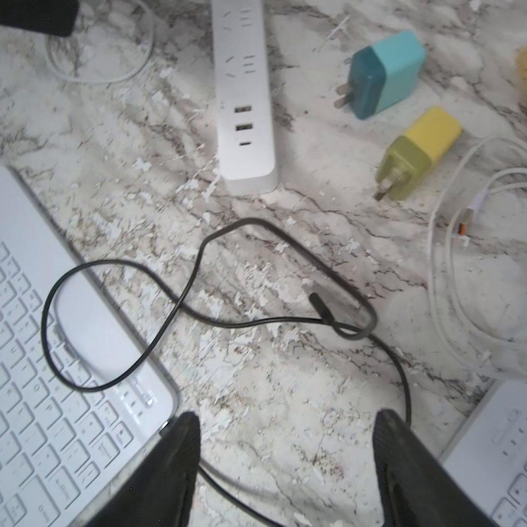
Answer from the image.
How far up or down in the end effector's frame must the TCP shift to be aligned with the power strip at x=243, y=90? The up/down move of the end effector in its own frame that lines it up with the power strip at x=243, y=90 is 96mm up.
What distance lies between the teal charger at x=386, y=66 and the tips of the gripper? The fingertips are 211mm from the teal charger at x=386, y=66.
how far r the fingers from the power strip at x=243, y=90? 214mm, roughly.
